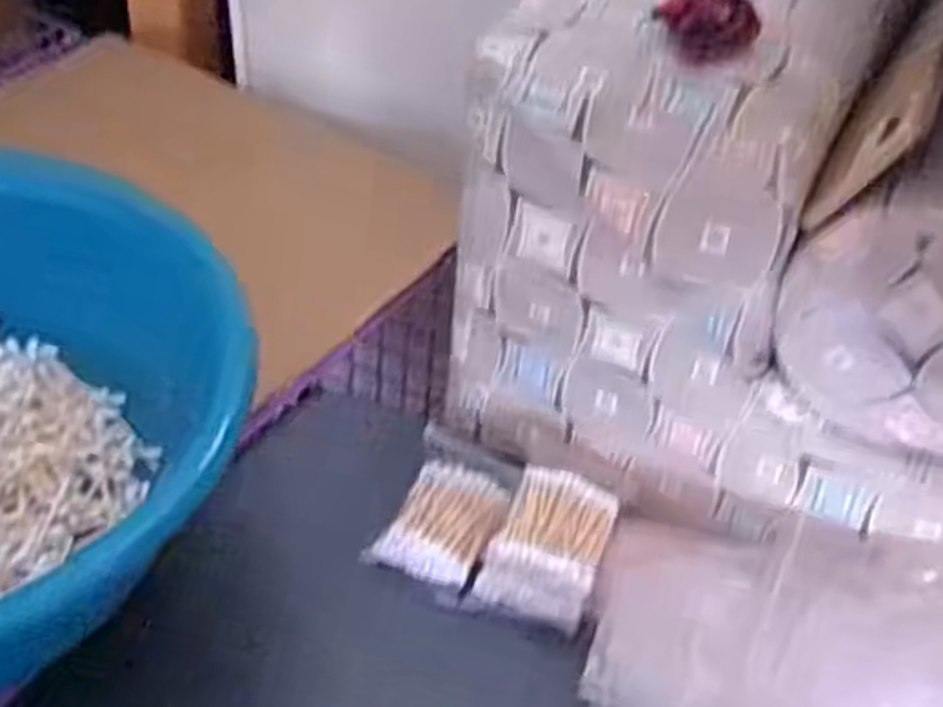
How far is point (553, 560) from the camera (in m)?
0.646
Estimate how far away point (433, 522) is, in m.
0.681
